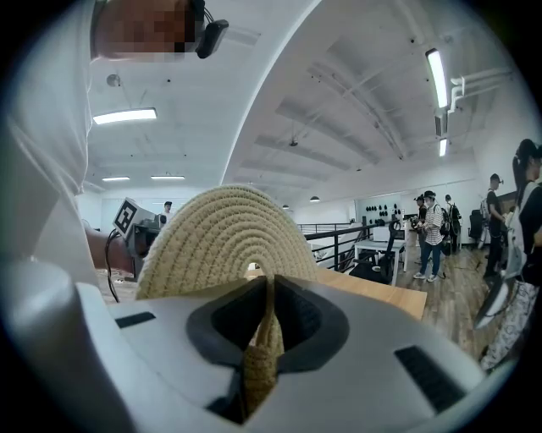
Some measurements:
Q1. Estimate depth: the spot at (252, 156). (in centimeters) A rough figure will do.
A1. Roughly 445 cm.

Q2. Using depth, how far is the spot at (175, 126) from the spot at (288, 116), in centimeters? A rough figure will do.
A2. The distance is about 275 cm.

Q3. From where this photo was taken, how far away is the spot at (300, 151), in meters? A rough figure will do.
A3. Around 4.20 m.

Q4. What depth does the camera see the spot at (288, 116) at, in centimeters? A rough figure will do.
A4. Depth: 240 cm.

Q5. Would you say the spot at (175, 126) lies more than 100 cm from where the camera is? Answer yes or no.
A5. Yes.

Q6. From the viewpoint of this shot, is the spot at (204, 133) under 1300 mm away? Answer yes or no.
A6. No.

